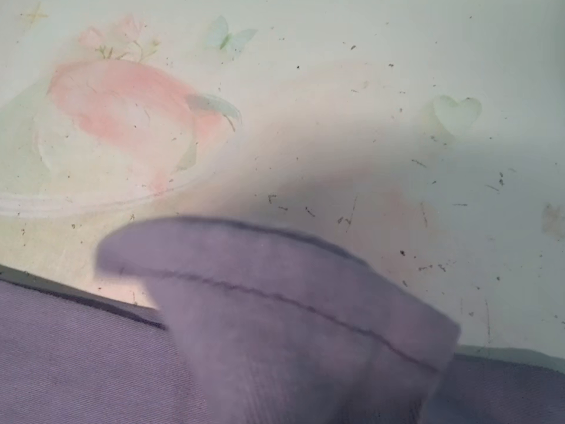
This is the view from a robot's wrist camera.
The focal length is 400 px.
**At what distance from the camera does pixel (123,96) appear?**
347 mm

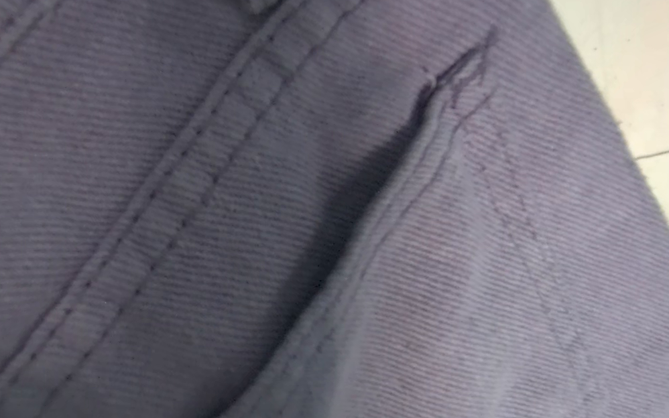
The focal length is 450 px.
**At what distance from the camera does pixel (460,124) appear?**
111 mm

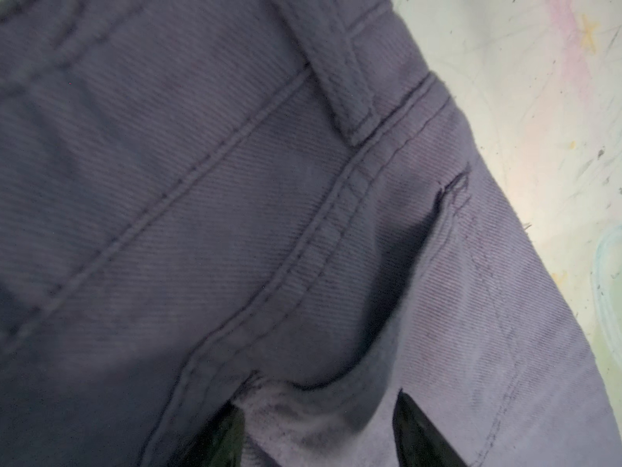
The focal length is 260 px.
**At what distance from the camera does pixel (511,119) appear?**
125 mm

